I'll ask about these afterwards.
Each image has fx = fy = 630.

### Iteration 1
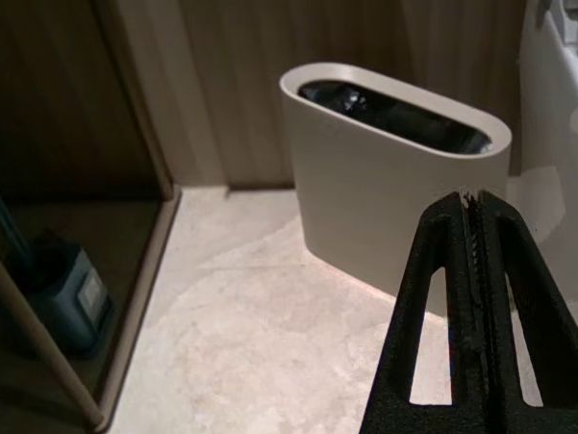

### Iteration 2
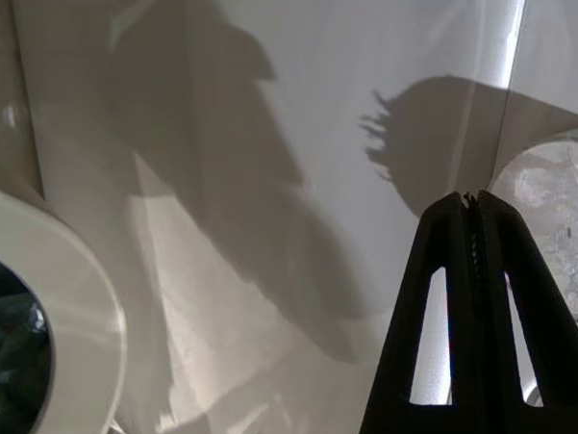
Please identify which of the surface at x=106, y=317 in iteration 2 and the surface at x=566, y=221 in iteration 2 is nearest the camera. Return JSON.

{"estimate": "surface at x=566, y=221 in iteration 2"}

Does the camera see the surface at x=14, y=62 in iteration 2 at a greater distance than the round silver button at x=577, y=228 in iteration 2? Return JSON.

{"estimate": true}

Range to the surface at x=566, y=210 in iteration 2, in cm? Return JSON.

{"estimate_cm": 13.5}

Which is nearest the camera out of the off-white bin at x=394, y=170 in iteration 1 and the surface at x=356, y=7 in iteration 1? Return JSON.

{"estimate": "off-white bin at x=394, y=170 in iteration 1"}

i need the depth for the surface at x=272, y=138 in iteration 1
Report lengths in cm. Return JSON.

{"estimate_cm": 113.0}

